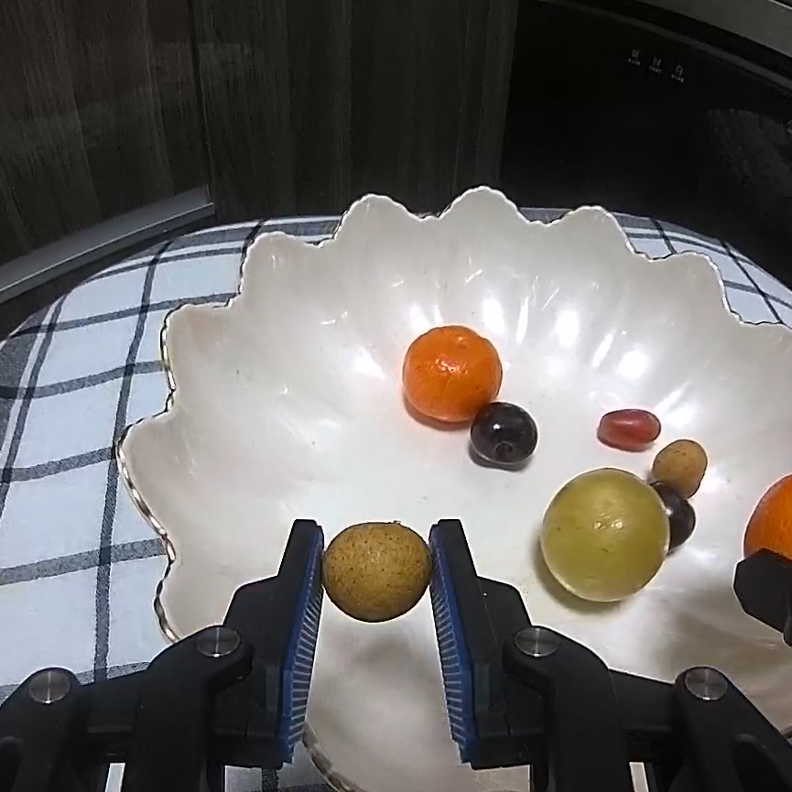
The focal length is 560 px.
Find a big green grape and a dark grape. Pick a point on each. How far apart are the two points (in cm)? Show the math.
Big green grape: pixel (605, 534), depth: about 16.8 cm
Dark grape: pixel (502, 436), depth: about 22.5 cm
Gap across the image: about 3.6 cm
Depth gap = 22.5 - 16.8 = 5.7 cm
Distance = sqrt(gap across the image^2 + depth gap^2) = sqrt(3.6^2 + 5.7^2) = 6.7 cm
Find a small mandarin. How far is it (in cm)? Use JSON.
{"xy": [452, 374], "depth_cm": 23.5}
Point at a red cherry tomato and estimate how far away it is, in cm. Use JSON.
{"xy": [630, 428], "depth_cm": 23.7}
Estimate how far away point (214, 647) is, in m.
0.073
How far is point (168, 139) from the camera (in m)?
0.478
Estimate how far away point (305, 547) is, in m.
0.107
